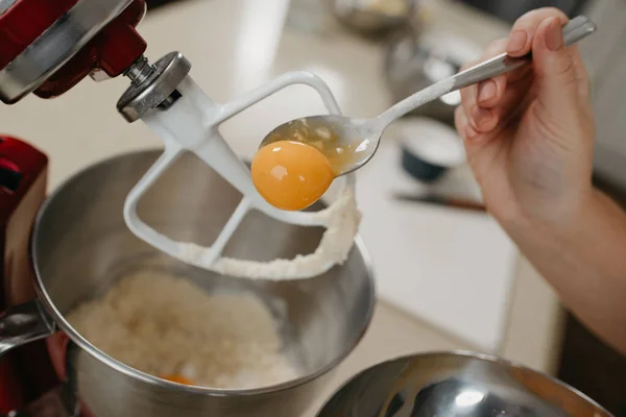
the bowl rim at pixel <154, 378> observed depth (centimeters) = 47
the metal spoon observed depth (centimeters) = 53
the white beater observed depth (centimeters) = 52
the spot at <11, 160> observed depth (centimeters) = 53
